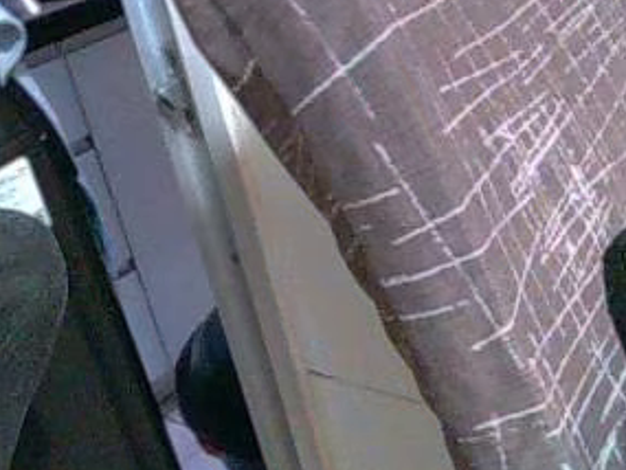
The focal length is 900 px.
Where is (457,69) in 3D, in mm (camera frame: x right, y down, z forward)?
(52, -60, 319)

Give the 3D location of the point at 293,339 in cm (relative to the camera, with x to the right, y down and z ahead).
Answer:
(-1.4, 6.9, 59.0)

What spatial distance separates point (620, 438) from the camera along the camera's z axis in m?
0.33

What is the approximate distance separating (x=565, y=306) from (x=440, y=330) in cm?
6.0

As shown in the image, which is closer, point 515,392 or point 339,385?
point 515,392

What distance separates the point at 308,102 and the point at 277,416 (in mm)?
390

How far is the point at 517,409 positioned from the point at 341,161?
0.331 feet

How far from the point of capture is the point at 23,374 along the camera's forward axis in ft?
0.30

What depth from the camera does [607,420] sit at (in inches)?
13.01

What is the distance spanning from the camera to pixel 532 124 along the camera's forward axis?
1.138 ft

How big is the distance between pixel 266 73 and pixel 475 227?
8.7cm

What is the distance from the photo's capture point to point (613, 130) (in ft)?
1.27

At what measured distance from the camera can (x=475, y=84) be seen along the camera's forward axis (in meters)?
0.32

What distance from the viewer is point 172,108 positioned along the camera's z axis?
53.6cm

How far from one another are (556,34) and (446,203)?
0.413 ft

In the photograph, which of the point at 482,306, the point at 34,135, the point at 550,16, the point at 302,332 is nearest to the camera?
the point at 482,306

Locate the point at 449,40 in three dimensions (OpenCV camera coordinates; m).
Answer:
(0.049, -0.070, 0.319)

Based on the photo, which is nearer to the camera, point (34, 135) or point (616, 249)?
point (616, 249)

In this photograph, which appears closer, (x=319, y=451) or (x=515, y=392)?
(x=515, y=392)

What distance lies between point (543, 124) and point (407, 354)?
11.1 cm

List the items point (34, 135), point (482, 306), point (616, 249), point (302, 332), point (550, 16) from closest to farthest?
1. point (616, 249)
2. point (482, 306)
3. point (550, 16)
4. point (34, 135)
5. point (302, 332)

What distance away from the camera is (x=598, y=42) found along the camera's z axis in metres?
0.40

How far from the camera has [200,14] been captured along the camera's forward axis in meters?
0.30
